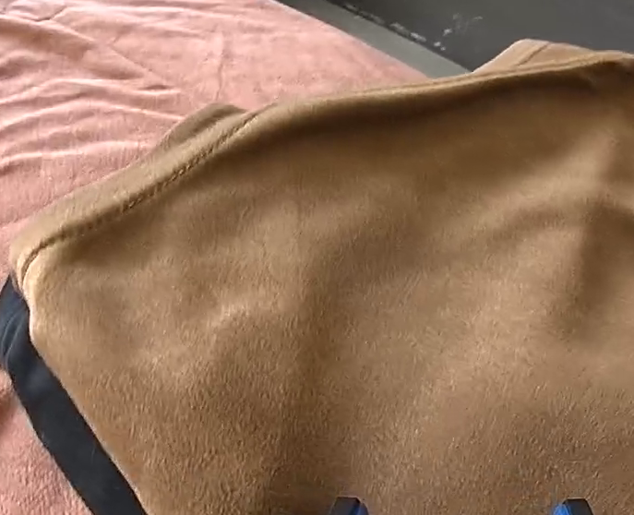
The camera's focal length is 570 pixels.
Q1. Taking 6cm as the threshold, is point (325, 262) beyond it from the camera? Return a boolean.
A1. true

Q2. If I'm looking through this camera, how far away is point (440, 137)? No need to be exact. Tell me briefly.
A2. Estimated at 19cm.

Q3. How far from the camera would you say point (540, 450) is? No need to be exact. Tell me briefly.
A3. Roughly 12cm.

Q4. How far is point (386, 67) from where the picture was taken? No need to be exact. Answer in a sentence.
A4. That's 31cm.

